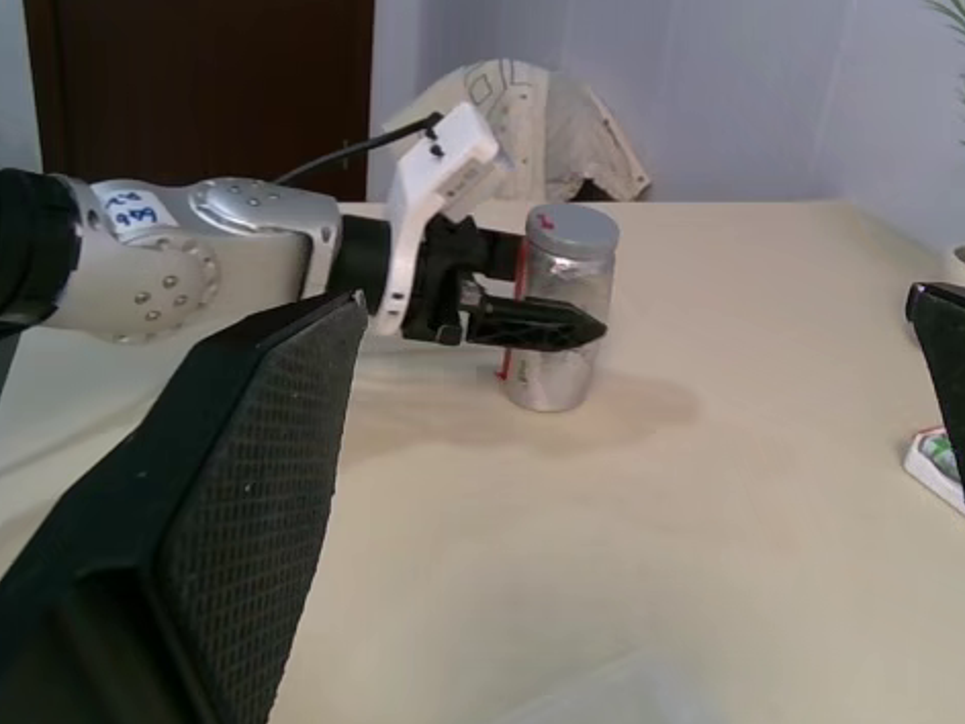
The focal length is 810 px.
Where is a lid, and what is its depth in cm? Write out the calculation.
Location: (565, 230)
Edges: (526, 223), (619, 239)
Apparent size = sqrt((619 - 526)^2 + (239 - 223)^2) = 94 px
True size ≈ 5.0 cm
Depth = focal length * true size / apparent size = 810 * 5.0 / 94 = 43.1 cm
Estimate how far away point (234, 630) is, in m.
0.065
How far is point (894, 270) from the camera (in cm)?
77.8
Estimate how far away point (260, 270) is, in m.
0.331
